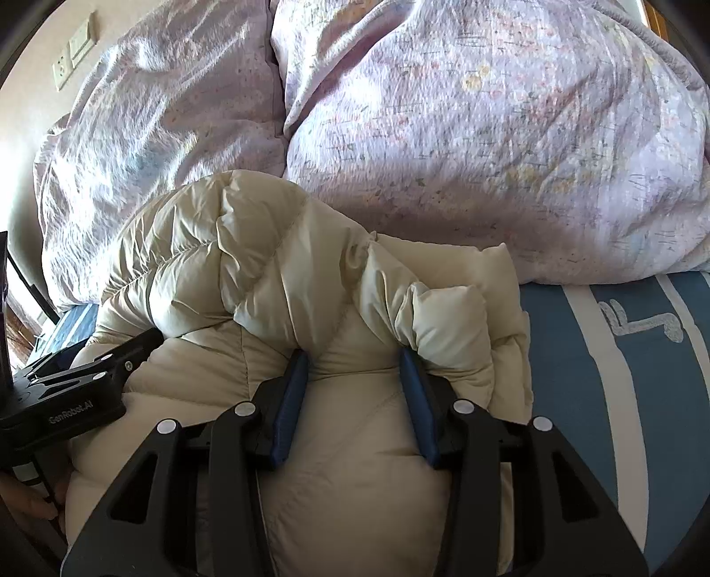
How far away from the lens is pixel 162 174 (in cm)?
20.3

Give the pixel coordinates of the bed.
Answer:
[621, 400]

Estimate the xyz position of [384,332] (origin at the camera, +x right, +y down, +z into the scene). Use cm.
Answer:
(1.1, 1.7, 10.6)

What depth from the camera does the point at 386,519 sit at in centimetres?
5.2

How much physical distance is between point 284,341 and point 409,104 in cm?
14.7

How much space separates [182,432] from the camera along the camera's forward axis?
0.06m

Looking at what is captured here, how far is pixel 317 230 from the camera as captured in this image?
0.352 ft

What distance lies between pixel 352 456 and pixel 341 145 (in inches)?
7.04

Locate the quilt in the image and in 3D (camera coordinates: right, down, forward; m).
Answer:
(488, 133), at (0.077, -0.089, 0.126)

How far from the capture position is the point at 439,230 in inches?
6.67

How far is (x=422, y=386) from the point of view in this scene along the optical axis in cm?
8.4

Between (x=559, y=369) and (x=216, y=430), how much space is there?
0.553 feet

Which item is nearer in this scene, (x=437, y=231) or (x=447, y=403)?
(x=447, y=403)

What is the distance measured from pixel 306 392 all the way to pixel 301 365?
1.1 cm

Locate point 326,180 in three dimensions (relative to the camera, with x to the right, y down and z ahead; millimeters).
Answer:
(-21, -77, 185)

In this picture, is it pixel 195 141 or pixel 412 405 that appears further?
pixel 195 141

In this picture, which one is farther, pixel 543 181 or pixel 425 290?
pixel 543 181

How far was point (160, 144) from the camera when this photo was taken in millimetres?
175

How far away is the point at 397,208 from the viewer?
172 millimetres
